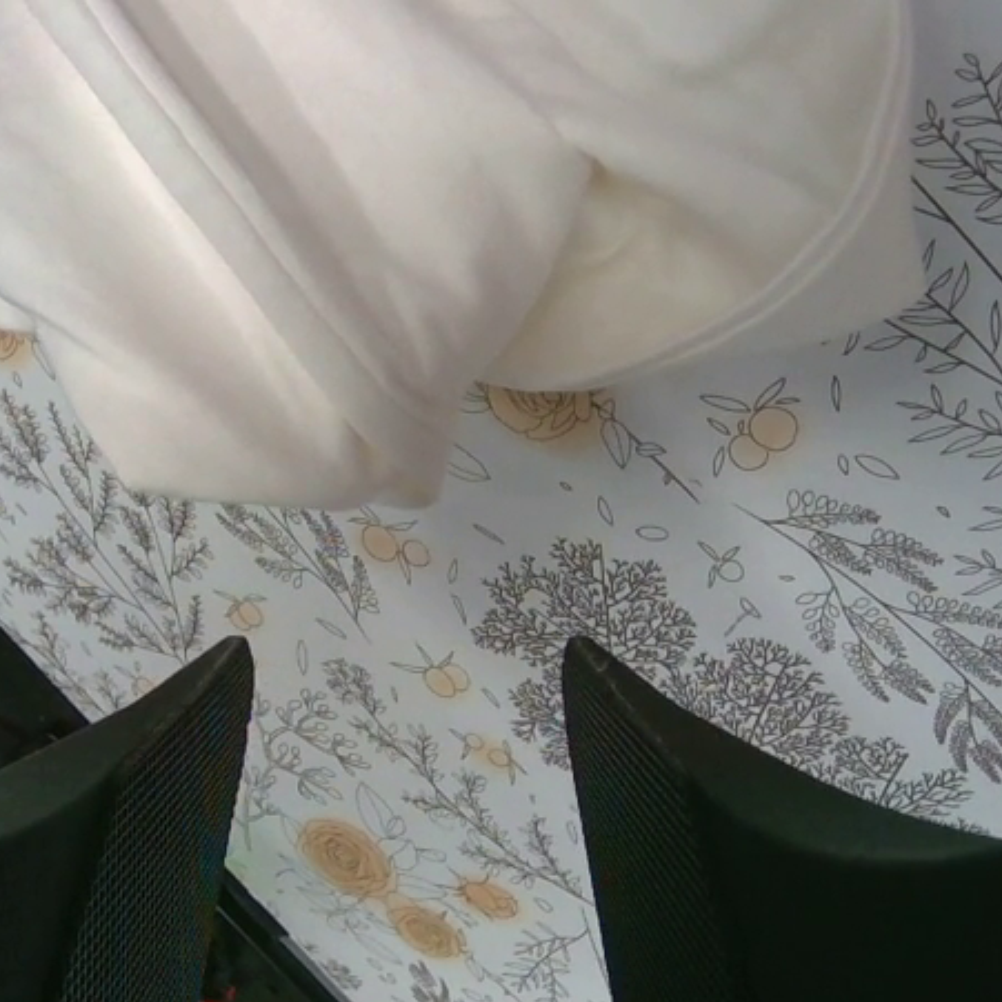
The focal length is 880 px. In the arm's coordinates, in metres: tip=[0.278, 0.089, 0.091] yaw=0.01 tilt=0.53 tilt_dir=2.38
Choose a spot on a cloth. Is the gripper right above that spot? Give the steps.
Cloth: at (272, 223)
Spot straight below the gripper: (538, 474)
Offset right in the picture: about -0.017 m
Offset up in the picture: about 0.070 m
Picture right, in the arm's axes = (cos(yaw), sin(yaw)) = (cos(0.01), sin(0.01)) = (1.000, 0.010)
Picture up, in the arm's axes = (-sin(yaw), cos(yaw)) = (-0.010, 1.000)
Move = offset right * picture right + offset up * picture up = -0.017 * (1.000, 0.010) + 0.070 * (-0.010, 1.000) = (-0.018, 0.070) m
New position = tip + move = (0.278, 0.089) + (-0.018, 0.070) = (0.260, 0.159) m
Length of the move = sqrt((-0.018)^2 + 0.070^2) = 0.072 m
Lined up (within 0.02 m)? 0.072 >= 0.02, so no
